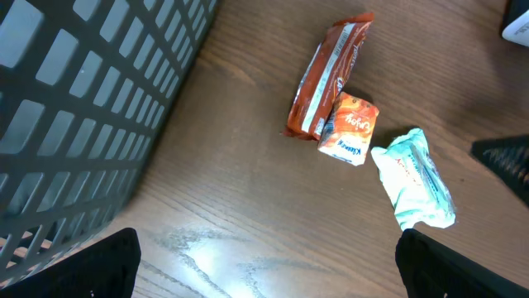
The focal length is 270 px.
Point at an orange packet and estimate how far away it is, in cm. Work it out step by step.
Pixel: (350, 127)
Edges: (339, 158), (361, 99)
Span in the image = sqrt((361 - 339)**2 + (158 - 99)**2) = 63 px
Physical span ~ 7.3 cm
Distance = focal length * physical span / span in the image = 270 * 7.3 / 63 = 31.3 cm
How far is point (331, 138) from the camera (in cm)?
30.7
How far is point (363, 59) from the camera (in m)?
0.350
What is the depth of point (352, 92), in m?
0.346
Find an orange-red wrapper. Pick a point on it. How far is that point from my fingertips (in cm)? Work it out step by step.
Where the fingertips would meet: at (263, 244), depth ~ 9.5 cm
Orange-red wrapper: at (327, 73), depth ~ 31.2 cm
Ahead = object depth - fingertip depth = 31.2 - 9.5 = 21.7 cm
Right of the fingertips ~ 7.2 cm
Down from the fingertips ~ -12.2 cm
Straight-line distance = sqrt(ahead**2 + right**2 + down**2) = sqrt(21.7**2 + 7.2**2 + (-12.2)**2) = 25.9 cm
